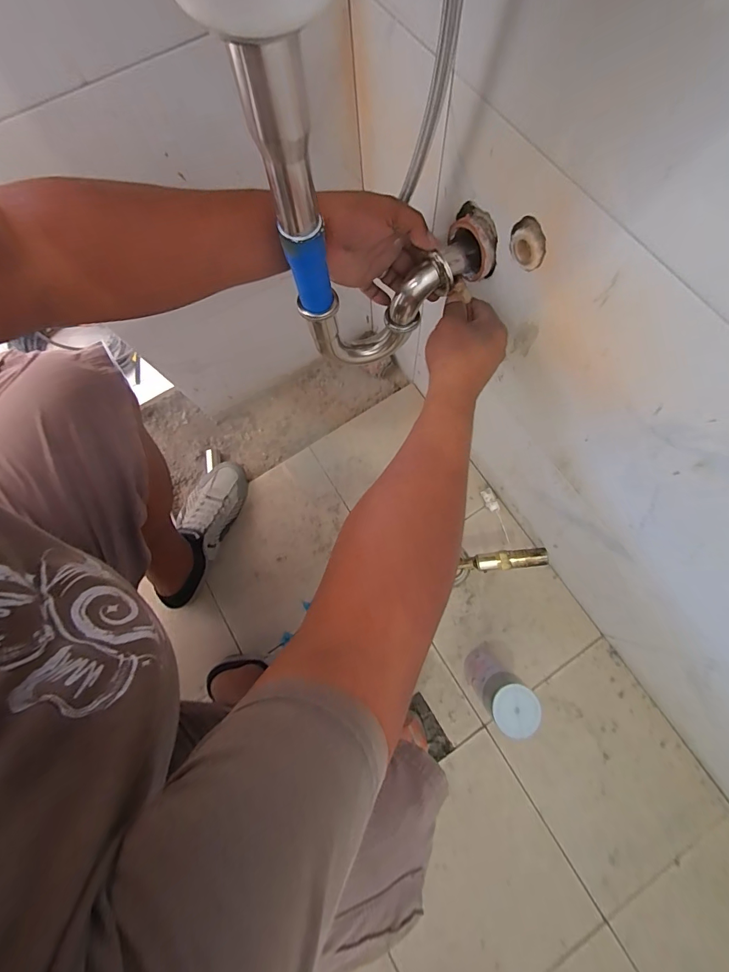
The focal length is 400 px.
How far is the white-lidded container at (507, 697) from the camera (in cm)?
60.1
